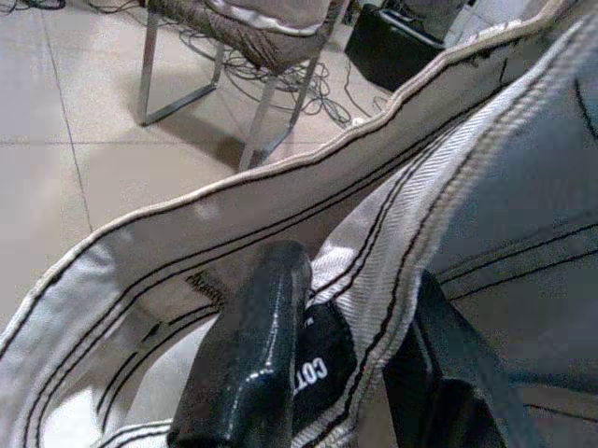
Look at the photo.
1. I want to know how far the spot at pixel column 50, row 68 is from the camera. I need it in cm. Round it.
Estimated at 113cm.
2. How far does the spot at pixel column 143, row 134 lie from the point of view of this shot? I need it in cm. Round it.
Somewhere near 110cm.
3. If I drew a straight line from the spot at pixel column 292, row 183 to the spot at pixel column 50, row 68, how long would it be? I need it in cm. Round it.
Roughly 135cm.
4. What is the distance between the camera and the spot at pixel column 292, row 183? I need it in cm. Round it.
The spot at pixel column 292, row 183 sits about 11cm away.
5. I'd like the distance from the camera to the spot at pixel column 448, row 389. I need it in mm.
About 60mm.
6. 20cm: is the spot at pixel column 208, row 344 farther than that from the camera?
no
